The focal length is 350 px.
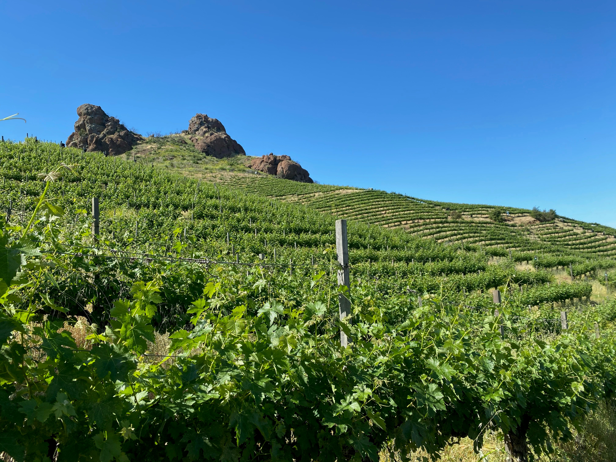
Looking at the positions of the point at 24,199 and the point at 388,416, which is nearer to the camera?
the point at 388,416

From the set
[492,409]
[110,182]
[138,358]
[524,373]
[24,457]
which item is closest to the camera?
[24,457]

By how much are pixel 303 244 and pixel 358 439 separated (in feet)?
57.6

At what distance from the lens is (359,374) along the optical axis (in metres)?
1.79

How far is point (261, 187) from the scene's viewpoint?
4100 cm

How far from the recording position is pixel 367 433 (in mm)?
1771

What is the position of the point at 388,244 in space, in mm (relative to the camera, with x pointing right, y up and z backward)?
(5331, -928, -23047)

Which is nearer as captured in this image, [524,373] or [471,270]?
[524,373]

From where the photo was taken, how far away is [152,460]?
4.60 ft

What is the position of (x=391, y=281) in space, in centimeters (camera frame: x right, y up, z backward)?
(272, -163, -1123)

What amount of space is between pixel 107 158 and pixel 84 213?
2899 centimetres

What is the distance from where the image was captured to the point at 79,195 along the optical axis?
1669cm

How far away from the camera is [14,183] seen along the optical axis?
15.6 metres

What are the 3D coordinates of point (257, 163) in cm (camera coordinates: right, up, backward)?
(-982, 1305, -6731)

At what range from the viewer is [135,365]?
3.69ft

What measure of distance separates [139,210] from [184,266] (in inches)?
553

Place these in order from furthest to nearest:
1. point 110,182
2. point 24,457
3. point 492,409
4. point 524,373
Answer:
point 110,182, point 524,373, point 492,409, point 24,457

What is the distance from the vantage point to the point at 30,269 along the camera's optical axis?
1387 millimetres

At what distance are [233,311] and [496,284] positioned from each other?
20374mm

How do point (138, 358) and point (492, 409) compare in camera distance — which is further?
point (492, 409)

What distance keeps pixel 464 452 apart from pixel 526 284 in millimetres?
18955

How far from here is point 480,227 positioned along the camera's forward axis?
34.2 metres

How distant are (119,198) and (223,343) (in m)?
18.3
